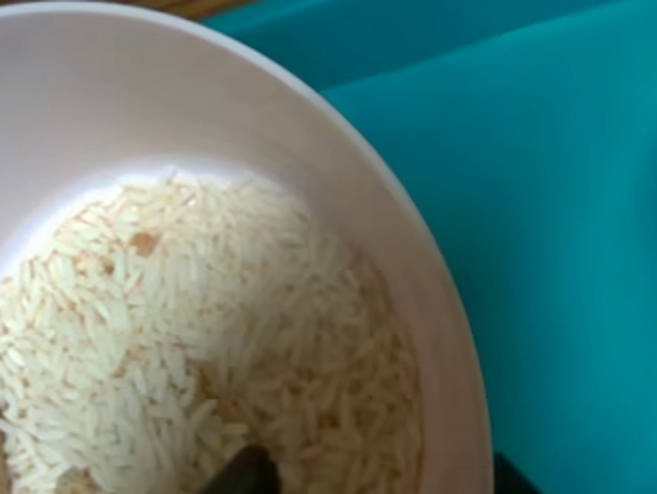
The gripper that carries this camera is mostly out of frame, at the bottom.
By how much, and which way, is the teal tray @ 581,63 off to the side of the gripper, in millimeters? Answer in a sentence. The sideways correction needed to align the end effector with the teal tray @ 581,63 is 38mm to the right.
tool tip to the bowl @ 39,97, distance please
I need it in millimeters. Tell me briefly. Measured from the fingertips, the bowl @ 39,97 is 79mm away.
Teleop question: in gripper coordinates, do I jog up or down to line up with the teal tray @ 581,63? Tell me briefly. It's up.
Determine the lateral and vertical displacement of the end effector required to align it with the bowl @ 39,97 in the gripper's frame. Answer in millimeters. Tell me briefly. You'd move 53mm to the left and 48mm up.
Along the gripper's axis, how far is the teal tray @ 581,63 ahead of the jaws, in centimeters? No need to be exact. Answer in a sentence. Measured along the approach axis, the fingertips are short of the teal tray @ 581,63 by 5cm.
